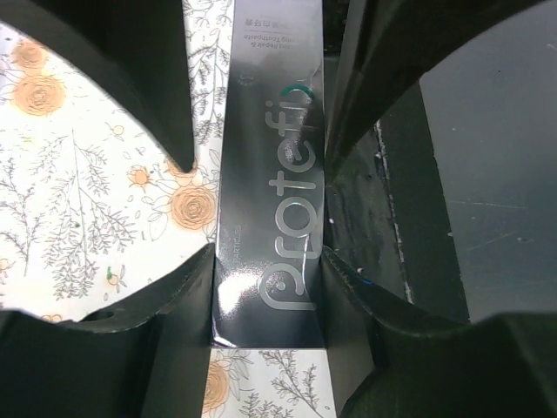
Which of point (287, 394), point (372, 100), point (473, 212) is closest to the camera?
point (372, 100)

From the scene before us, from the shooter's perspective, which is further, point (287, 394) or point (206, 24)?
point (206, 24)

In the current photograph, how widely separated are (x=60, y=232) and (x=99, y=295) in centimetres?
6.2

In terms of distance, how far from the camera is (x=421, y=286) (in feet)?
1.01

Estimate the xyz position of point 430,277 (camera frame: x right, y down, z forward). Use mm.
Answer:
(146, 60, 312)

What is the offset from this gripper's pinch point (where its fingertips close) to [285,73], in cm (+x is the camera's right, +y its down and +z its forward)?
(0.8, -8.0, 0.4)

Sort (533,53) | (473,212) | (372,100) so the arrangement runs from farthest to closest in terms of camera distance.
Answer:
(533,53)
(473,212)
(372,100)

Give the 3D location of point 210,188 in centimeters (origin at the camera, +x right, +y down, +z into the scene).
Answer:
(-5.5, -2.1, 30.4)

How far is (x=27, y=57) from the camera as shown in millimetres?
309

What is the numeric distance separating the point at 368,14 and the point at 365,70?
0.61 inches

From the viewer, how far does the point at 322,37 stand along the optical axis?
0.16 m

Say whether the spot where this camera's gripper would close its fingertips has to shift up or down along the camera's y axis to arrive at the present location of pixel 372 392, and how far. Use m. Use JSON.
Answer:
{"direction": "down", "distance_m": 0.018}

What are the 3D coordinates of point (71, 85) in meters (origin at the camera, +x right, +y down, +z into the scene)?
(-0.182, -0.115, 0.308)

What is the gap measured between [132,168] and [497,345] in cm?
30.7

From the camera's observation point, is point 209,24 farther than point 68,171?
Yes

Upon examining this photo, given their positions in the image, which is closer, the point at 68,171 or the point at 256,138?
the point at 256,138

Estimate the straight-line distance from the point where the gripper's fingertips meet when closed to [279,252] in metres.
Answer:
0.02

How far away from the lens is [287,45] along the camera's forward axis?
0.516 feet

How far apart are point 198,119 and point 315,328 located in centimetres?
24.6

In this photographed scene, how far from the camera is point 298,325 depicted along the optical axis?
0.406 ft

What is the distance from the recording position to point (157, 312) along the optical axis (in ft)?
0.25

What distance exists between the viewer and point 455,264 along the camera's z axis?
318 mm

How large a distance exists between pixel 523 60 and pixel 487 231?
0.675ft

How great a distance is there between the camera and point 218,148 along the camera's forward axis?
31.3cm

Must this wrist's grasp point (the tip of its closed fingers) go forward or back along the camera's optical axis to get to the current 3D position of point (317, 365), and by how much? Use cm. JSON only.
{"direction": "forward", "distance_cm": 13.6}

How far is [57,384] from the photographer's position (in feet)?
0.14

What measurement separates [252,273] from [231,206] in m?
0.03
